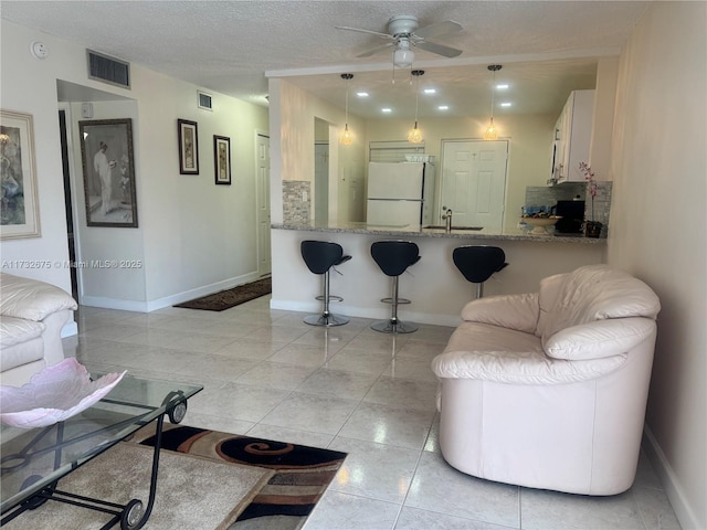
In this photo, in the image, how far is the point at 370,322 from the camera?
186 inches

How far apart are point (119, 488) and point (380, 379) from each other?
5.75ft

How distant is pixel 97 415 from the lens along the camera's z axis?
6.13ft

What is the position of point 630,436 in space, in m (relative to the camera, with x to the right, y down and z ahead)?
(1.16, 0.72, 1.97)

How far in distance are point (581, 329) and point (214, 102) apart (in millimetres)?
5159

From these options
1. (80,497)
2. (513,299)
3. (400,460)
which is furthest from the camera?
(513,299)

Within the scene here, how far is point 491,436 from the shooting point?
205 cm

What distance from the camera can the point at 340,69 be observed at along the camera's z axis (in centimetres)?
450

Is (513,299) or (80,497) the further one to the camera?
(513,299)

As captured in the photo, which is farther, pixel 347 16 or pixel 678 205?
pixel 347 16

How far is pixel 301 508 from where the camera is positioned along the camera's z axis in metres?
1.94

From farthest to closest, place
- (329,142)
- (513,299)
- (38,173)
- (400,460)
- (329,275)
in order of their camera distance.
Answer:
(329,142) > (329,275) > (38,173) > (513,299) > (400,460)

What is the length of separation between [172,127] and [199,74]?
25.7 inches

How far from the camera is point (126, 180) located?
190 inches

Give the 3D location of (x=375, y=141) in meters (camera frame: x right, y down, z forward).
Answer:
(0.35, -2.03, 7.73)

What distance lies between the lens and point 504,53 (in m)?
4.00

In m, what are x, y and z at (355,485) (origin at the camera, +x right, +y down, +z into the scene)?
(0.01, 0.99, 2.10)

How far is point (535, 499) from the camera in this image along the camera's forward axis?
2.02m

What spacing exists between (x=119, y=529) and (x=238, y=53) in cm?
372

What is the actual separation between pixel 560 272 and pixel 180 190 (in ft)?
13.4

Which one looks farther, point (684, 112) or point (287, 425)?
point (287, 425)

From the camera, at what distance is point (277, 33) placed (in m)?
3.60

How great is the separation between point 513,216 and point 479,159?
101 centimetres
